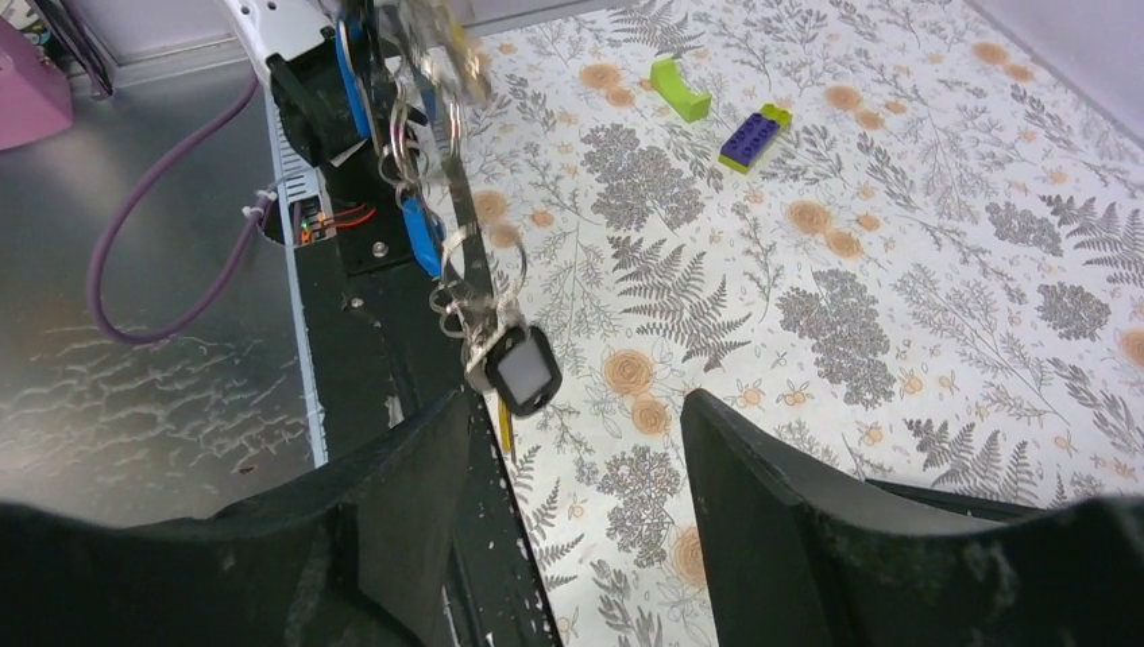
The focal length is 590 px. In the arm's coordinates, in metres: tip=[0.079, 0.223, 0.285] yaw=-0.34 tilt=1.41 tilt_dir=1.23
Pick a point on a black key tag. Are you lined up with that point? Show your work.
Black key tag: at (522, 367)
Spot straight below the gripper: (585, 573)
Gap right in the picture ≈ -0.015 m
Gap up in the picture ≈ 0.015 m
Picture right, in the arm's axes = (cos(yaw), sin(yaw)) = (cos(-0.34), sin(-0.34)) = (0.943, -0.333)
Picture up, in the arm's axes = (-sin(yaw), cos(yaw)) = (0.333, 0.943)
Move = gap right × picture right + gap up × picture up = -0.015 × (0.943, -0.333) + 0.015 × (0.333, 0.943) = (-0.009, 0.019) m
Goal = tip + move = (0.079, 0.223) + (-0.009, 0.019) = (0.070, 0.242) m
Distance to move = √((-0.009)² + 0.019²) = 0.021 m
Lined up (within 0.02 m)? 0.021 ≥ 0.02, so no
